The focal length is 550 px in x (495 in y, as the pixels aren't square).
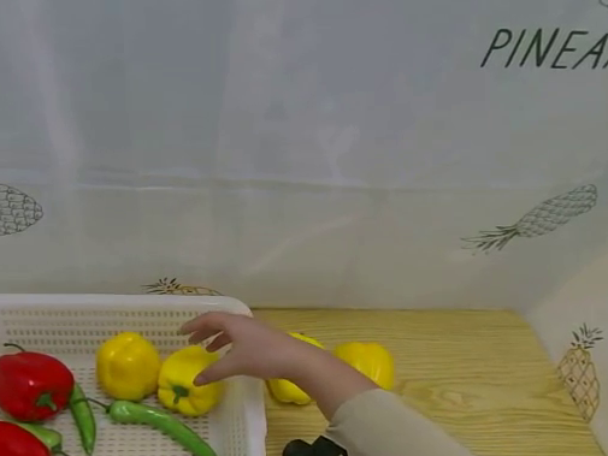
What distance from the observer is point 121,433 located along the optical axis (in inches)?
23.15

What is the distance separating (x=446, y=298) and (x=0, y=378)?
1.949 ft

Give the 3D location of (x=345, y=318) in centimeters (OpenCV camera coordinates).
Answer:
(5.9, 14.3, 77.9)

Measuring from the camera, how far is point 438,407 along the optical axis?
686 millimetres

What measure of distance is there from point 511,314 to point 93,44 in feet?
2.318

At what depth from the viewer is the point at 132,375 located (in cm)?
59.4

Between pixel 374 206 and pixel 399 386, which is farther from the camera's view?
pixel 399 386

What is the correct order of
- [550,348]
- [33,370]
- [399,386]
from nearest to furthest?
[33,370] < [399,386] < [550,348]

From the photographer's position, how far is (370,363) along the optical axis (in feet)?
2.126

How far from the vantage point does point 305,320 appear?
29.84 inches

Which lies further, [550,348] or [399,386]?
[550,348]

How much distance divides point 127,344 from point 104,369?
0.146 ft

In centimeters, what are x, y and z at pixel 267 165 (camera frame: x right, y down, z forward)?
(-3.4, -6.5, 52.3)

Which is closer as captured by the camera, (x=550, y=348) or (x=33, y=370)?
(x=33, y=370)

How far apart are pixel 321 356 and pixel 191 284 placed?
10.90 inches

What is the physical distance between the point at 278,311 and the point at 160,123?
1.320ft

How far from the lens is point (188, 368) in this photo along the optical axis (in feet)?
1.942

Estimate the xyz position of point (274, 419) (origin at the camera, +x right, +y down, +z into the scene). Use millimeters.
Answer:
(-34, 262, 655)

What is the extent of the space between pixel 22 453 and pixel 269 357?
281mm

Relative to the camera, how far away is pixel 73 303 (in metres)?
0.642

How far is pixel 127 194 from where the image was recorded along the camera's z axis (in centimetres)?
53.6

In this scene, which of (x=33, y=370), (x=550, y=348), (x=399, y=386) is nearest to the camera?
(x=33, y=370)

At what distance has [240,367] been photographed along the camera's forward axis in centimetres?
49.6
